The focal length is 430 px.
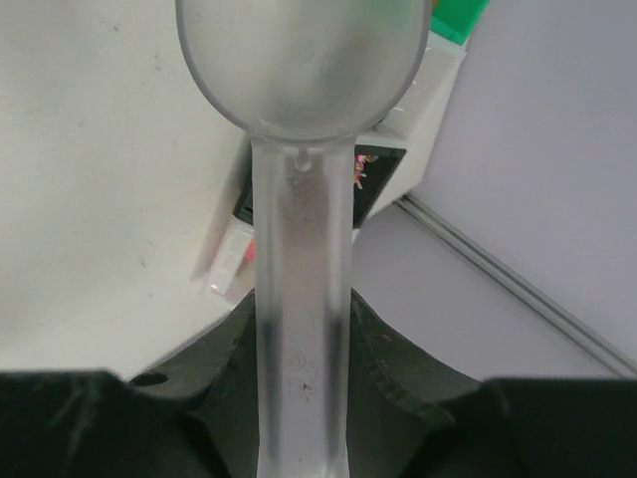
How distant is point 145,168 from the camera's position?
1.228 feet

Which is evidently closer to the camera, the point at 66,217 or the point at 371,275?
the point at 66,217

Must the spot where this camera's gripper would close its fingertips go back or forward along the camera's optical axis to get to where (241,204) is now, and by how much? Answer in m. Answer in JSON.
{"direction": "forward", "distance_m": 0.299}

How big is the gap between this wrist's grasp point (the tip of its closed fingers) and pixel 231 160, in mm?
322

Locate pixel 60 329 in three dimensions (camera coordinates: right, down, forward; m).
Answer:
(-0.260, 0.091, 0.422)

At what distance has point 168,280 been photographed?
0.494m

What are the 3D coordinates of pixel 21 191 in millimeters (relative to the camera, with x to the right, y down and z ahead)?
(-219, -35, 309)

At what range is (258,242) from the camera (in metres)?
0.112

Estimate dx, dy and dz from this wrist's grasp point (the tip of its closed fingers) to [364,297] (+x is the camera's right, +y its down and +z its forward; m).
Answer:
(0.085, 0.082, 0.601)

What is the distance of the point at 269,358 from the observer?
11.2cm

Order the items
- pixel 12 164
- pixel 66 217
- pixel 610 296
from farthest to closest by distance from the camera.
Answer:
1. pixel 610 296
2. pixel 66 217
3. pixel 12 164

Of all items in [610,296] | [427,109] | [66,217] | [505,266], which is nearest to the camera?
[66,217]

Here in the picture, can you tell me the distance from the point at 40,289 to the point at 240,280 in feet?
0.756

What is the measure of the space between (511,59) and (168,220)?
495 millimetres

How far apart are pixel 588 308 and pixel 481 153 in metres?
0.295

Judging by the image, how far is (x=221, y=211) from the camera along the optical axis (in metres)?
0.483

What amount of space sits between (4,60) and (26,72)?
0.044 ft

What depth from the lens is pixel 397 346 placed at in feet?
0.301

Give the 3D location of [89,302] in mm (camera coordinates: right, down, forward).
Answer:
(-233, 64, 428)

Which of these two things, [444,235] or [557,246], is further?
[444,235]

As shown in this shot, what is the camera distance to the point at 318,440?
0.382 ft

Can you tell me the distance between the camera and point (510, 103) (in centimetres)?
61.7

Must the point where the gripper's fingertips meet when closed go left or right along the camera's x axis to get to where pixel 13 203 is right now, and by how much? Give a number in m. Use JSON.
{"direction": "left", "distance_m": 0.221}

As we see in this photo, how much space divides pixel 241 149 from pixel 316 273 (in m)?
0.356

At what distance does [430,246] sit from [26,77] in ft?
2.275

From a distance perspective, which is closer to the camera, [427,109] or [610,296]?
[427,109]

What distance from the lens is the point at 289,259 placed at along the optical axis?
0.109 m
